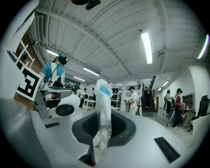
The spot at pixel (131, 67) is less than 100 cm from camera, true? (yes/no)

No

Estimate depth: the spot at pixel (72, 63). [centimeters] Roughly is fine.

Around 286 cm

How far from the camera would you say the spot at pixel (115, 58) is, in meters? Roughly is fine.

Around 1.90 m

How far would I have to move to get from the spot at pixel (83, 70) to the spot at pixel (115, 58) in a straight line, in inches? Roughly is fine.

Around 105 in

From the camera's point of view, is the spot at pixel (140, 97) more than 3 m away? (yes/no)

No

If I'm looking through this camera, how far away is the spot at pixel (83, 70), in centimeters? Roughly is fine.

Around 360 cm

